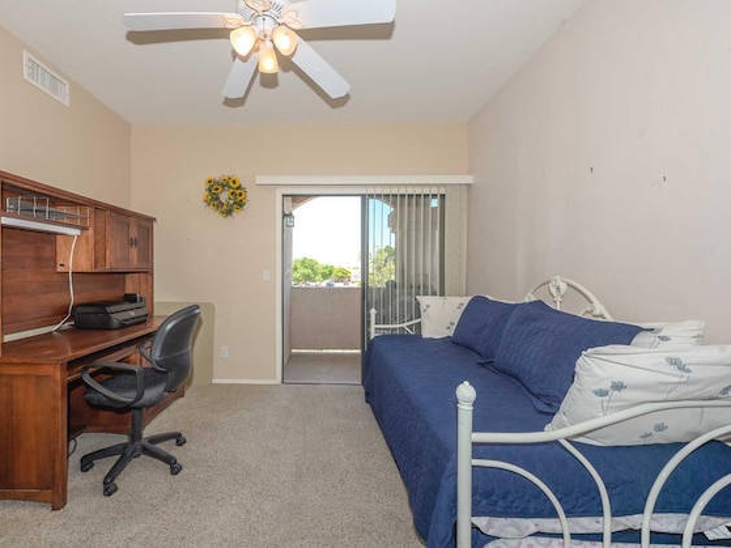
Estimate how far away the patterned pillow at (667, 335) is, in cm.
140.7
